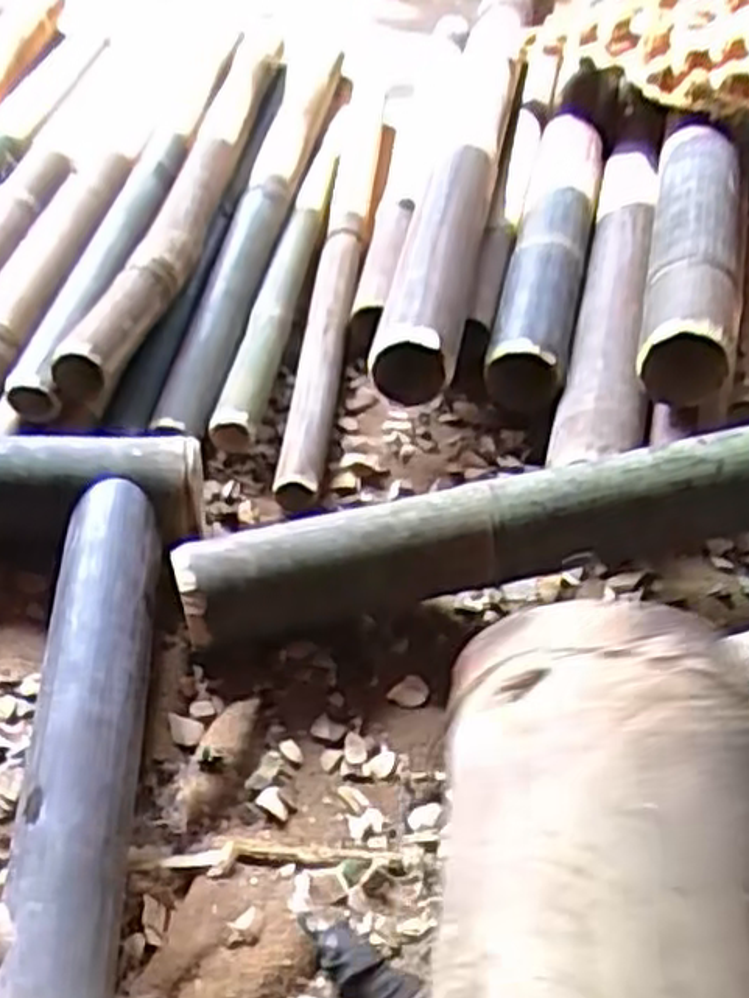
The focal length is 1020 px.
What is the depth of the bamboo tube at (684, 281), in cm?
86.9
